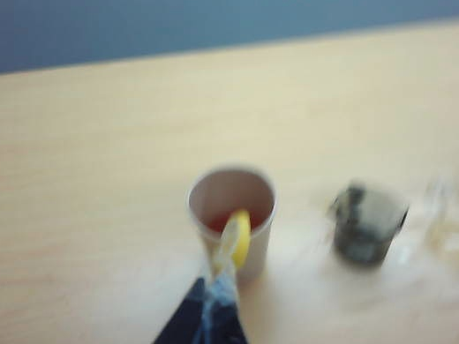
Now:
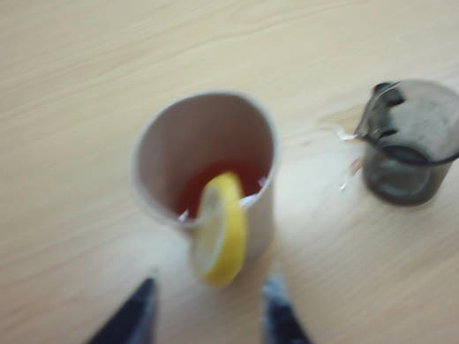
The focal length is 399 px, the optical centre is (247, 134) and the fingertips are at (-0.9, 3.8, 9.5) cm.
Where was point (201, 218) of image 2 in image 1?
[224, 236]
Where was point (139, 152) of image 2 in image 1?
[193, 192]
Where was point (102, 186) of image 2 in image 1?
[152, 213]
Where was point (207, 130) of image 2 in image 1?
[234, 188]
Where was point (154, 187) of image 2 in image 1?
[198, 214]
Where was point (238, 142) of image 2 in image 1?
[252, 200]
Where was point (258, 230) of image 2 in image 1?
[254, 256]
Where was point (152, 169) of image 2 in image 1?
[197, 204]
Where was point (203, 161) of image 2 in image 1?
[227, 207]
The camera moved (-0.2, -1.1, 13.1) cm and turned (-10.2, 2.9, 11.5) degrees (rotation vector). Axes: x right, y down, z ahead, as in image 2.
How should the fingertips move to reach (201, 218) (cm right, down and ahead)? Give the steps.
Same point in image 1: (224, 236)
Lens distortion: small
Corrected for the turn = (224, 236) rotated by (10.2, -2.9, -11.5) degrees = (218, 168)
Disparity in y = 168 - 218 = -50 px
Pixels from centre = 168 - 134 = 34 px
Depth = (focal length · move down - pixels from centre · move ahead) / disparity = (399 · (-1.1) - 34 · 13.1) / (-50) = (-438.9 - 445.4) / (-50) = -884.3 / (-50) = 17.7 cm
Right of the camera = (x - centre x) · depth / focal length = (201 - 247) · 17.7 / 399 = -2.0 cm
Down from the camera = (y - centre y) · depth / focal length = (218 - 134) · 17.7 / 399 = 3.7 cm
From the fingertips = (right, down, depth) - fingertips = (-2.0, 3.7, 17.7) - (-0.9, 3.8, 9.5) = (-1.1, -0.1, 8.2) cm
If I closed now, would that point be between the fingertips? no
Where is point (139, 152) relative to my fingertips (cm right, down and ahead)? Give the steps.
Same point in image 1: (193, 192)
Lens distortion: small
Corrected for the turn = (193, 192) rotated by (10.2, -2.9, -11.5) degrees = (179, 133)
Disparity in x = 179 - 139 = 40 px
Pixels from centre = 179 - 247 = -68 px
Depth = (focal length · move right - pixels from centre · move ahead) / disparity = (399 · (-0.2) - (-68) · 13.1) / 40 = (-79.8 - (-890.8)) / 40 = 811 / 40 = 20.3 cm
Right of the camera = (x - centre x) · depth / focal length = (139 - 247) · 20.3 / 399 = -5.5 cm
Down from the camera = (y - centre y) · depth / focal length = (152 - 134) · 20.3 / 399 = 0.9 cm
From the fingertips = (right, down, depth) - fingertips = (-5.5, 0.9, 20.3) - (-0.9, 3.8, 9.5) = (-4.6, -2.9, 10.8) cm
If I closed now, would that point be between the fingertips? no
